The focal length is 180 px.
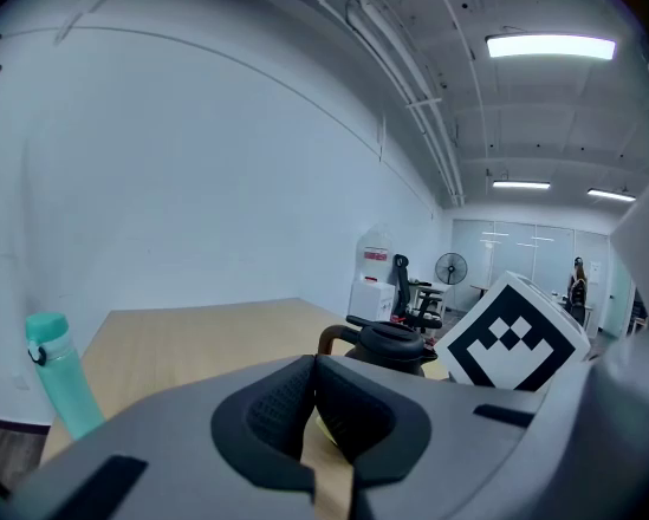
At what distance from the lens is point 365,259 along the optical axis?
1644 millimetres

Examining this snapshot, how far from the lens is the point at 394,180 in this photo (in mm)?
2118

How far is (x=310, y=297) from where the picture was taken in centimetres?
131.6

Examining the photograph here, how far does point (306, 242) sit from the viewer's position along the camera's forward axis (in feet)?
4.058

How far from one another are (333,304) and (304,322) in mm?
754

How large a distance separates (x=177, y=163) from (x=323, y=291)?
48.97 inches

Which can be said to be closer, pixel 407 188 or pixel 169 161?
pixel 169 161

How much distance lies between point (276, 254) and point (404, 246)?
6.775 feet

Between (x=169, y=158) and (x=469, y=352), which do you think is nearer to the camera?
(x=469, y=352)

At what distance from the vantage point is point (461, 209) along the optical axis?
4114 millimetres

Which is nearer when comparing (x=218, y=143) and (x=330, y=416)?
(x=330, y=416)

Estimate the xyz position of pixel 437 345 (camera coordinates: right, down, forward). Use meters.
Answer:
(0.079, 0.058, 0.105)

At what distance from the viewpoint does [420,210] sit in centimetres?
287.9

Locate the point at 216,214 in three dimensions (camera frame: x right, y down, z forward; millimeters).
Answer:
(-535, -233, 801)

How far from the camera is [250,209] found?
925mm

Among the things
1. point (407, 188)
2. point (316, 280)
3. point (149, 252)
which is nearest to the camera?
point (149, 252)

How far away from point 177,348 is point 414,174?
131.38 inches

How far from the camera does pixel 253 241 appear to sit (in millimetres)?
960

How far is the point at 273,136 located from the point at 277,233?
610mm

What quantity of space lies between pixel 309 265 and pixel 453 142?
152.63 inches

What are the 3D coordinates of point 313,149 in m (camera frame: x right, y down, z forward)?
(-0.070, -0.805, 1.193)

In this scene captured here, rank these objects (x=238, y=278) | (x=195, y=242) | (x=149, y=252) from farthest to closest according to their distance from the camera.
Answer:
1. (x=238, y=278)
2. (x=195, y=242)
3. (x=149, y=252)

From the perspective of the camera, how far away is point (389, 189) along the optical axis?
2041 mm
